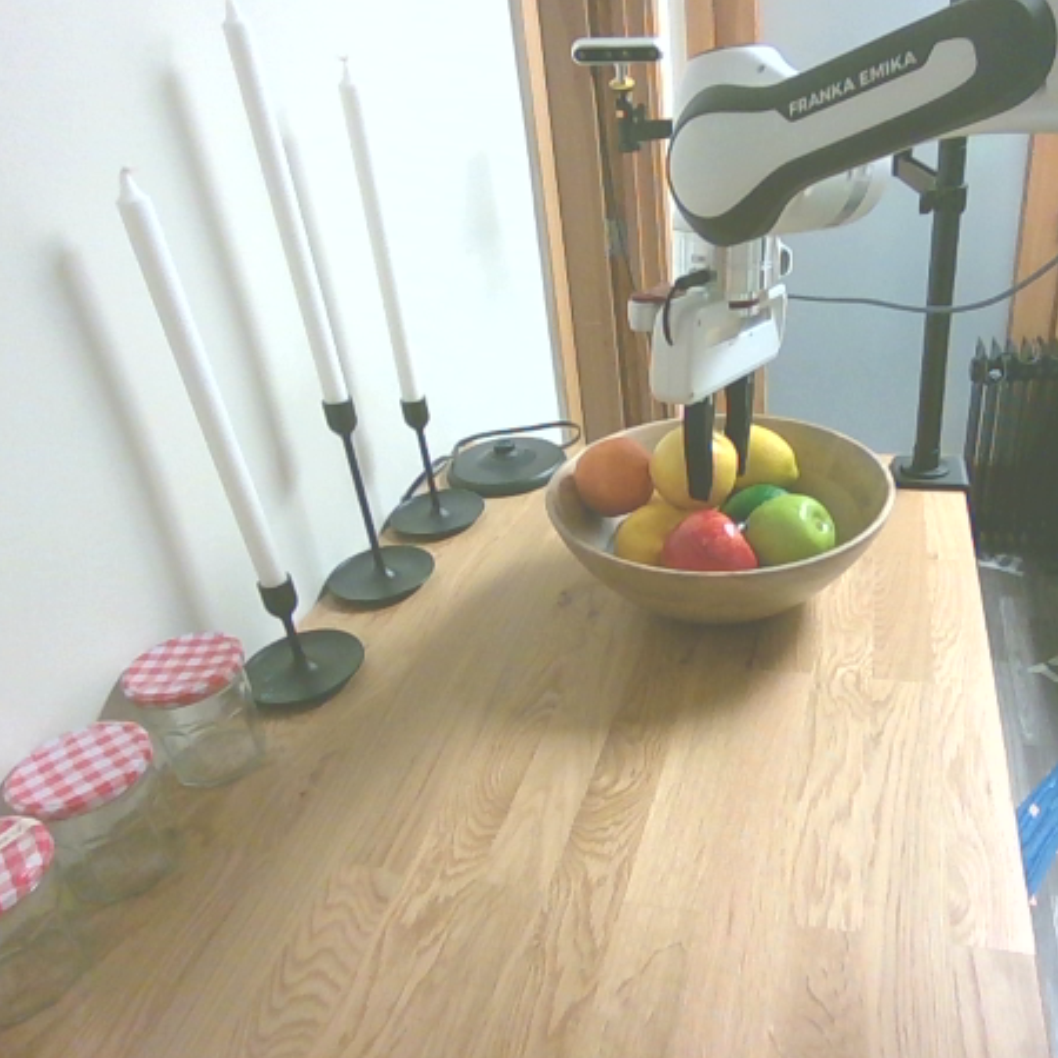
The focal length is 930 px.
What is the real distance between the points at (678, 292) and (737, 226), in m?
0.104
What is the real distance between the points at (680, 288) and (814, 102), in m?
0.185
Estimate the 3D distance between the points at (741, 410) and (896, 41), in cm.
36.9
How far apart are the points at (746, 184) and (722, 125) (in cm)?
3.9
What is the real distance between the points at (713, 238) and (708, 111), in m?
0.078
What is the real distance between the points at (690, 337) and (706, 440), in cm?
10.9
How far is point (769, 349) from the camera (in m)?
0.849
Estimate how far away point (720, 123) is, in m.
0.582
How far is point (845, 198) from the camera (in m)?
0.648
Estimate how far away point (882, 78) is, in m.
0.521
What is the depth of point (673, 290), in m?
0.698
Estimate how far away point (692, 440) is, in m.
0.792
